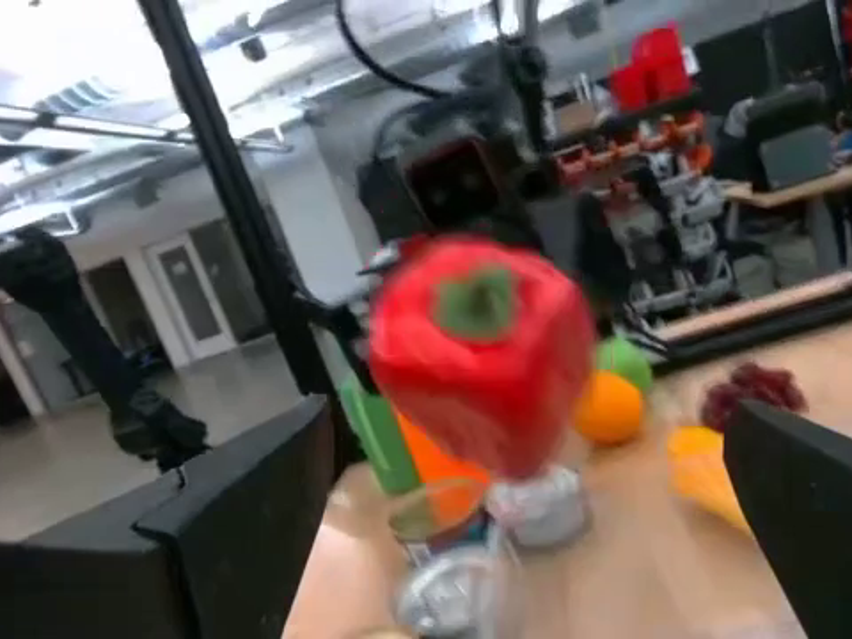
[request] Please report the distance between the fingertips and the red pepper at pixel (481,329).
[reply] 7.1 centimeters, roughly.
